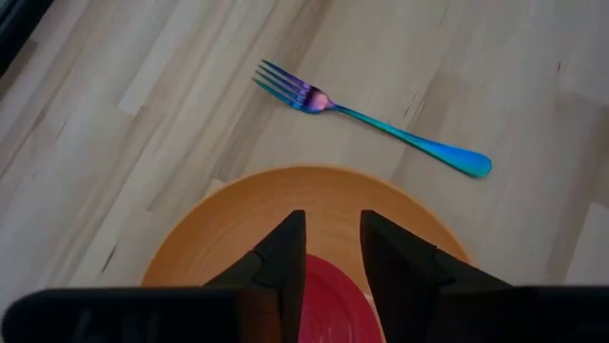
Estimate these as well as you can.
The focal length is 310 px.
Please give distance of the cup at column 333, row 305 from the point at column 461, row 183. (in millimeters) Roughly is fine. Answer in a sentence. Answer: That's roughly 135 mm.
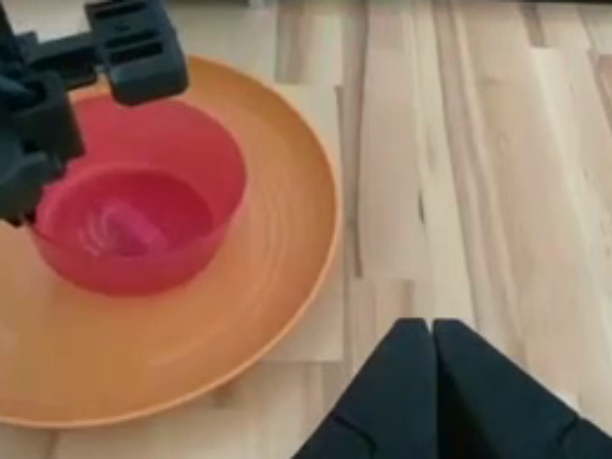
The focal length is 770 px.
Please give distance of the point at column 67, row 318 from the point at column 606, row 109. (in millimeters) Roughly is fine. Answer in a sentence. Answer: That's roughly 367 mm.
